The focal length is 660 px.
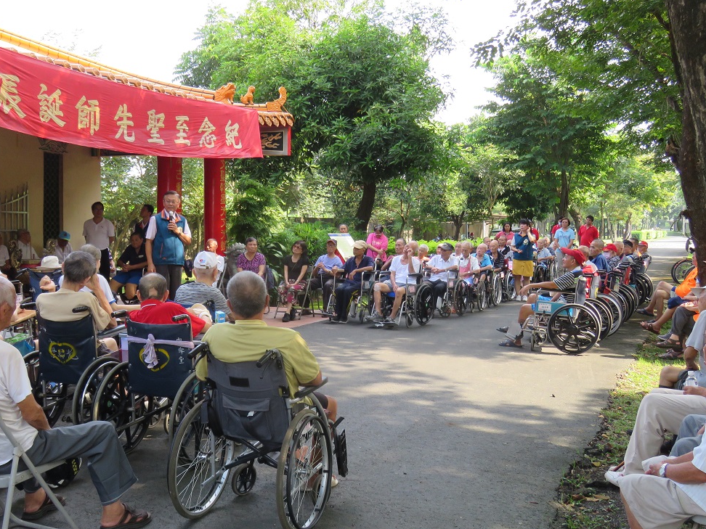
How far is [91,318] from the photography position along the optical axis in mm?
4568

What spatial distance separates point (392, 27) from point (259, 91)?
174 inches

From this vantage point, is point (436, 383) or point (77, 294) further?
point (436, 383)

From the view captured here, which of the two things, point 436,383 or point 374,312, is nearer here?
point 436,383

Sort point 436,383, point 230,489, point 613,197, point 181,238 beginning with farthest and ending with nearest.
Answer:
point 613,197, point 181,238, point 436,383, point 230,489

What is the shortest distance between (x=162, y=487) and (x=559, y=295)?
20.7 feet

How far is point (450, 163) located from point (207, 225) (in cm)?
838

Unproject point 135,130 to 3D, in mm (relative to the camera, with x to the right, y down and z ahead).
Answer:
(-2961, -1829, 8992)

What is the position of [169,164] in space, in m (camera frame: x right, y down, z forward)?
(-3.15, -1.72, 11.36)

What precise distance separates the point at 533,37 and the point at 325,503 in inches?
351

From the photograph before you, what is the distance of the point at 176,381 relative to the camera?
4.31 metres

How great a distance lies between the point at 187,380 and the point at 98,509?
89cm

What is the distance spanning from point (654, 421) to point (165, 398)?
322 cm

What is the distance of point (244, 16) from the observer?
27895 mm

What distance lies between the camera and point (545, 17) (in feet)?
30.6

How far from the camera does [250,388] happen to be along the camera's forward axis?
344 centimetres

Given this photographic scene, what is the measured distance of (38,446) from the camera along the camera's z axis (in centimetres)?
328

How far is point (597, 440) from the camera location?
5.22 metres

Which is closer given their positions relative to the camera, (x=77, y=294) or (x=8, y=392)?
(x=8, y=392)

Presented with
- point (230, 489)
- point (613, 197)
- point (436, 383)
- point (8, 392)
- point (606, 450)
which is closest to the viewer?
point (8, 392)

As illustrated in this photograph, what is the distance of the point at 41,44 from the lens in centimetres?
888

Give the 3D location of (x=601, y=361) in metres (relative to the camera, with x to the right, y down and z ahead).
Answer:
(3.10, 1.20, 8.31)

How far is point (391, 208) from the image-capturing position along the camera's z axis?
36201mm
